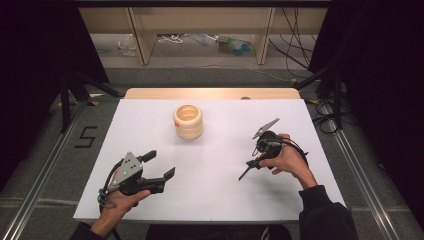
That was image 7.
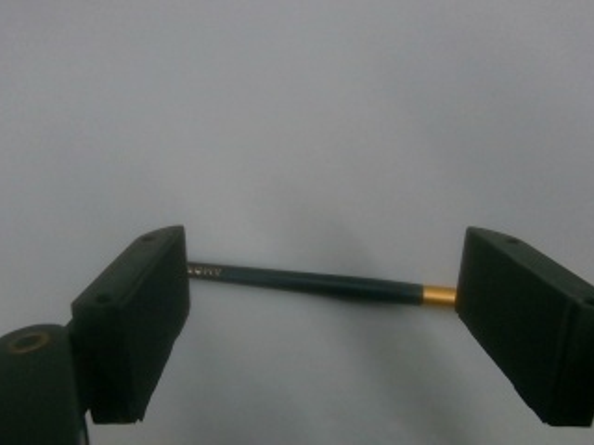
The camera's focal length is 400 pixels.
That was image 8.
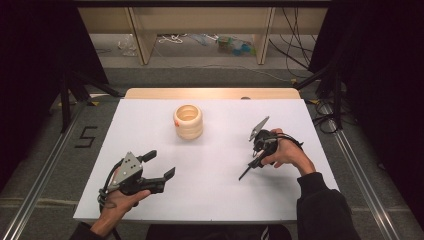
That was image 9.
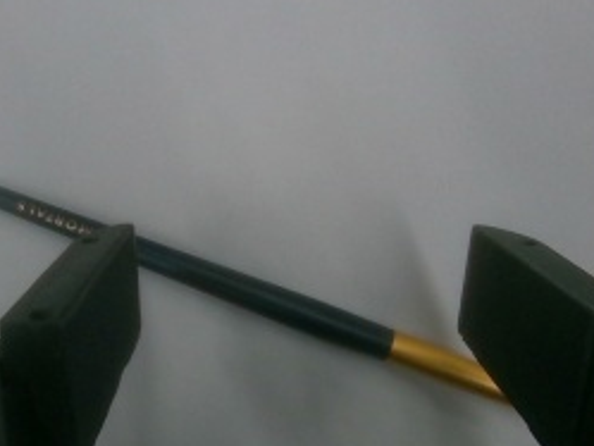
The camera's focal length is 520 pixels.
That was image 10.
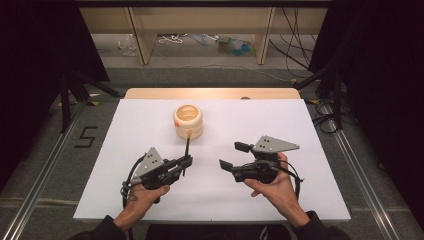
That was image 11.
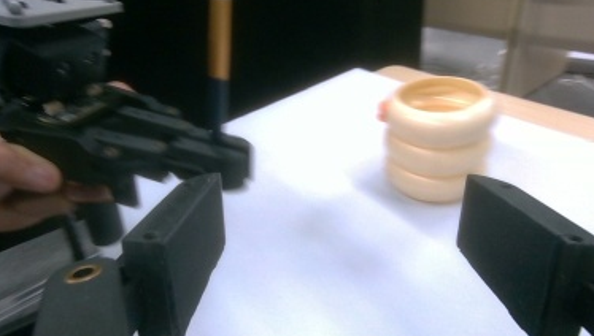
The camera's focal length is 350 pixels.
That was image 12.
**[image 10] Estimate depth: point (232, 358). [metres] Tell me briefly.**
In camera coordinates, point (232, 358) has a depth of 0.128 metres.

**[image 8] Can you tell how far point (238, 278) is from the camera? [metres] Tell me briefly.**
The camera's distance to point (238, 278) comes out to 0.153 metres.

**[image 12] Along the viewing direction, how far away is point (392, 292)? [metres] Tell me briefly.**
The distance from the camera to point (392, 292) is 0.272 metres.

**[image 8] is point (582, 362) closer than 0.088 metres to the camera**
yes

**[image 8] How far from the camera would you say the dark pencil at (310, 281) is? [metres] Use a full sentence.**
The range from the camera to the dark pencil at (310, 281) is 0.151 metres.

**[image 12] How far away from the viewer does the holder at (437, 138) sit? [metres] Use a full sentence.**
Looking through the camera, the holder at (437, 138) is about 0.294 metres away.

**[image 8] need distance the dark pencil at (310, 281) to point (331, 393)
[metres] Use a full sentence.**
The estimated distance from point (331, 393) to the dark pencil at (310, 281) is 0.041 metres.

